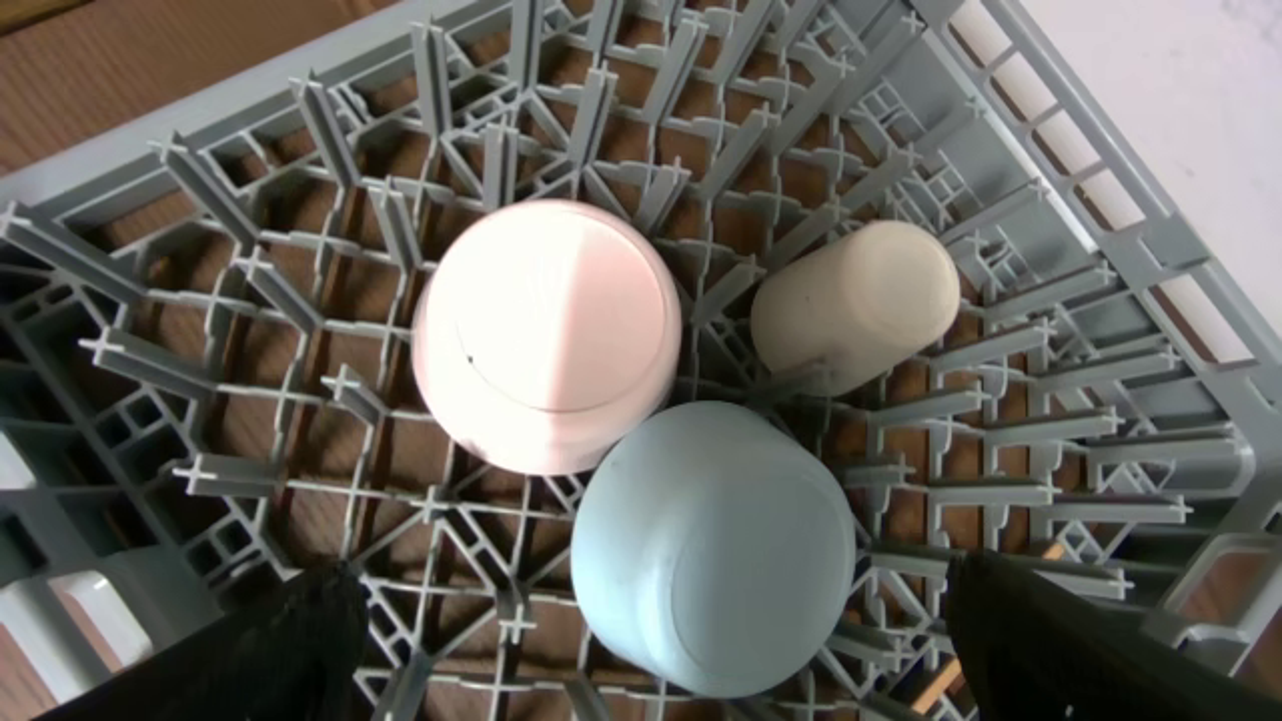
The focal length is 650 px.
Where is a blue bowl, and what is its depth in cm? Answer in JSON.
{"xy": [714, 541], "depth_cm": 23.5}
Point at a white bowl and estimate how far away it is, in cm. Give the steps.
Position in the image: (545, 329)
Edges: (446, 432), (642, 237)
Apparent size = sqrt((642 - 446)^2 + (432 - 237)^2) = 276 px
True size ≈ 11.2 cm
Depth = focal length * true size / apparent size = 650 * 11.2 / 276 = 26.4 cm
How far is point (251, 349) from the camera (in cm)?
30.9
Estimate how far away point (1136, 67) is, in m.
0.41
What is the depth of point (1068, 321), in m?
0.41
